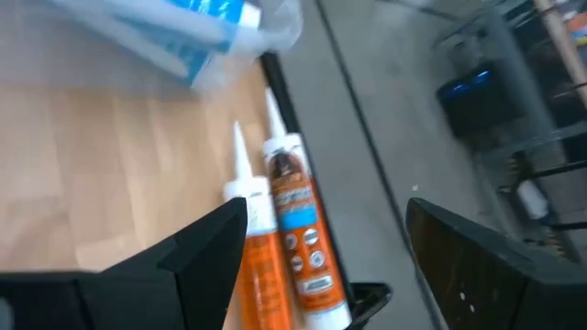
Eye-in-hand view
The distance between the camera and the spot at pixel column 71, row 125 comes out to 0.9 feet.
The spot at pixel column 519, row 230 sits 8.6 feet from the camera.
Comparing how far the spot at pixel column 320, row 98 and the spot at pixel column 459, row 223 are from the camera, the nearer is the spot at pixel column 459, row 223.
